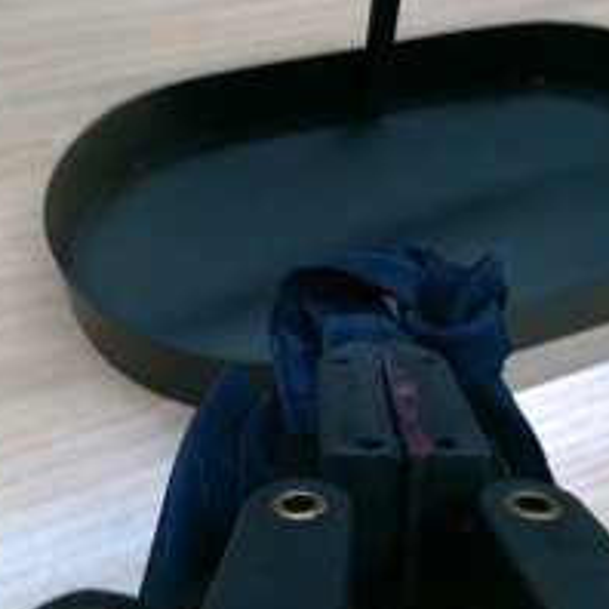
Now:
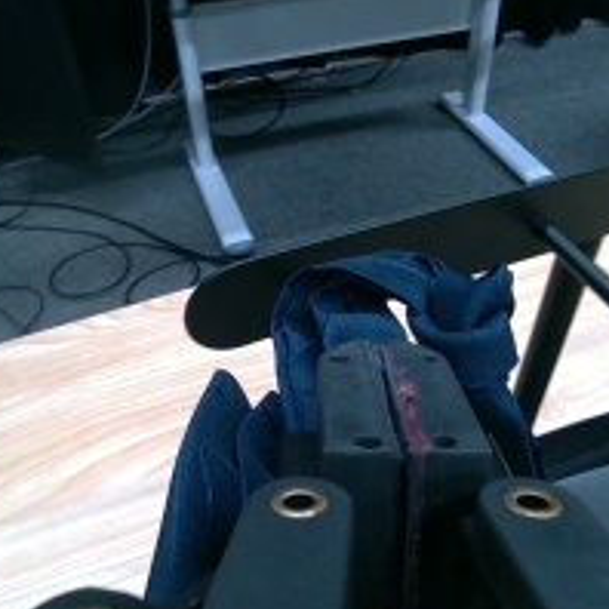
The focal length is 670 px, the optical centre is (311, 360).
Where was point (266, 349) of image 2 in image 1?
[152, 8]
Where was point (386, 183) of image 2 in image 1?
hidden
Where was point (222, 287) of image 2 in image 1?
moved
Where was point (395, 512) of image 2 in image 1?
on the gripper
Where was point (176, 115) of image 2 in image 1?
out of view
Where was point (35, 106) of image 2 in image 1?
out of view
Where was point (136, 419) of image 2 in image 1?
[5, 51]
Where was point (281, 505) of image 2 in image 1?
on the gripper
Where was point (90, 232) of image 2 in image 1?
hidden
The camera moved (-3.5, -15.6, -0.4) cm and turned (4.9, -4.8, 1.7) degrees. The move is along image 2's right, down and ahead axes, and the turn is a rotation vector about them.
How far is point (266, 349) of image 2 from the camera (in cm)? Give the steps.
Match in image 1: (152, 8)
Lens distortion: small
With the camera's turn undone = (152, 8) rotated by (-4.9, 4.8, -1.7) degrees = (206, 87)
Shift in y = 87 − 349 = -262 px
Pixels from centre = 87 − 360 = -273 px
Depth = (focal length × move down − pixels from centre × move ahead) / shift = (670 × (-15.6) − (-273) × (-0.4)) / (-262) = (-10452 − 109.2) / (-262) = -10561.2 / (-262) = 40.3 cm
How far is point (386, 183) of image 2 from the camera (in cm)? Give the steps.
Match in image 1: hidden, so can't triangulate
Depth ≈ 163.2 cm
